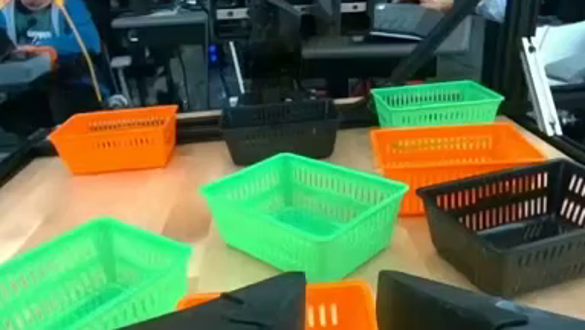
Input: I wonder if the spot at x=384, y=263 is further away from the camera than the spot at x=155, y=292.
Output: Yes
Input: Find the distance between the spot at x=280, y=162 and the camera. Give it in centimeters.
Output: Approximately 51.5cm
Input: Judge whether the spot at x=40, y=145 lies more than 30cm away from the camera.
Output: Yes
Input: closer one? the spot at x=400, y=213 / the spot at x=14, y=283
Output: The spot at x=14, y=283
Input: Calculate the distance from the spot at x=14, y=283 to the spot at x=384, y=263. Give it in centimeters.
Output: Approximately 29.0cm
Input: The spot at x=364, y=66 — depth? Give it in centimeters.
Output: Approximately 112.9cm
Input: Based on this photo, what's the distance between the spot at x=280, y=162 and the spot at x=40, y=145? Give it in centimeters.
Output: Approximately 46.5cm
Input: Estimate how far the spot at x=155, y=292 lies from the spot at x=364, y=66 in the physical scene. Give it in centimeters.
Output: Approximately 89.2cm
